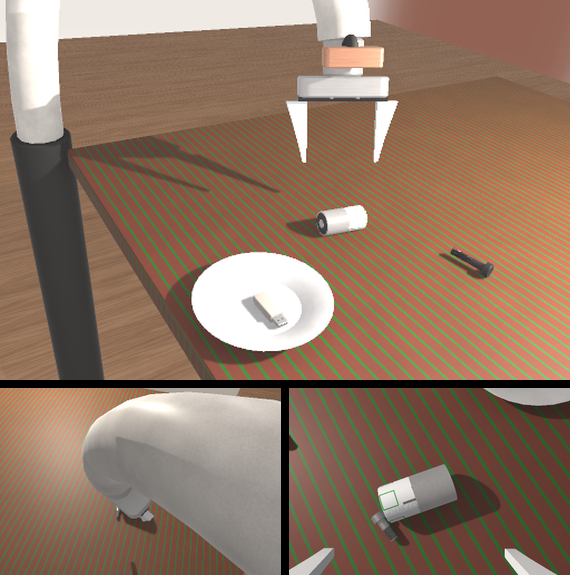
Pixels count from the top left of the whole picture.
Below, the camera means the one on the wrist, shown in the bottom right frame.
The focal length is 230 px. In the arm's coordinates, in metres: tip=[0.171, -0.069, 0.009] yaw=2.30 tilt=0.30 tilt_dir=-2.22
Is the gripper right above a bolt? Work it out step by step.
Bolt: at (383, 524)
Where the gripper would land: (424, 539)
Error right in the picture ≈ -0.036 m
Error up in the picture ≈ 0.014 m
Picture right, in the arm's axes = (cos(yaw), sin(yaw)) = (cos(2.30), sin(2.30)) = (-0.666, 0.746)
Picture up, in the arm's axes = (-sin(yaw), cos(yaw)) = (-0.746, -0.666)
Move = error right · picture right + error up · picture up = -0.036 · (-0.666, 0.746) + 0.014 · (-0.746, -0.666) = (0.014, -0.036) m
Target = tip + move = (0.171, -0.069) + (0.014, -0.036) = (0.185, -0.105) m
Distance to move = √(0.014² + (-0.036)²) = 0.039 m
Lined up (within 0.02 m)? 0.039 ≥ 0.02, so no
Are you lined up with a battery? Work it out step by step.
Battery: at (417, 493)
Where the gripper would land: (424, 539)
Error right in the picture ≈ -0.005 m
Error up in the picture ≈ 0.038 m
Picture right, in the arm's axes = (cos(yaw), sin(yaw)) = (cos(2.30), sin(2.30)) = (-0.666, 0.746)
Picture up, in the arm's axes = (-sin(yaw), cos(yaw)) = (-0.746, -0.666)
Move = error right · picture right + error up · picture up = -0.005 · (-0.666, 0.746) + 0.038 · (-0.746, -0.666) = (-0.025, -0.029) m
Target = tip + move = (0.171, -0.069) + (-0.025, -0.029) = (0.146, -0.098) m
Distance to move = √((-0.025)² + (-0.029)²) = 0.038 m
Lined up (within 0.02 m)? 0.038 ≥ 0.02, so no
